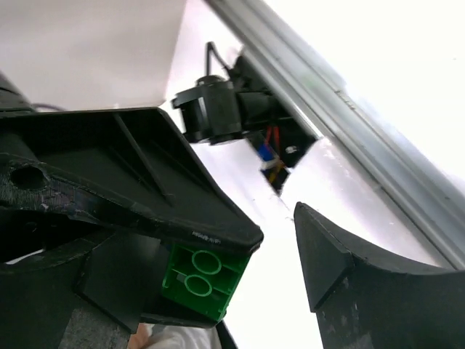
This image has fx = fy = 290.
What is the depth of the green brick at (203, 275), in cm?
12.3
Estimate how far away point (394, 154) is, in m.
0.33
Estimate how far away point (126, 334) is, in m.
0.10
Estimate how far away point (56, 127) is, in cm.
10.0
